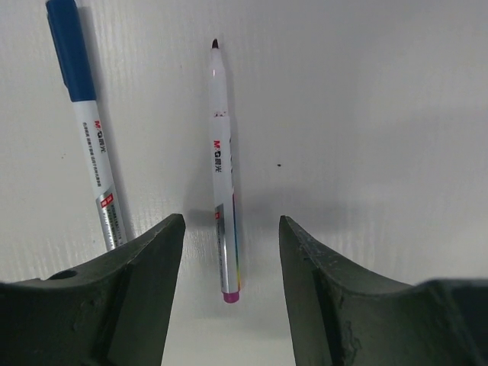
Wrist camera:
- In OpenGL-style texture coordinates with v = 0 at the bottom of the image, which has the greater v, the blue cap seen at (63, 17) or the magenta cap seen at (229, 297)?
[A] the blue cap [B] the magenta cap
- [A]
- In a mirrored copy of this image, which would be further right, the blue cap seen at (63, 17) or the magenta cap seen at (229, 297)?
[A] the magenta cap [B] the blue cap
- [B]
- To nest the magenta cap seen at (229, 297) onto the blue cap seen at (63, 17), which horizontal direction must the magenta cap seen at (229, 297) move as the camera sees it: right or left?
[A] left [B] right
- [A]
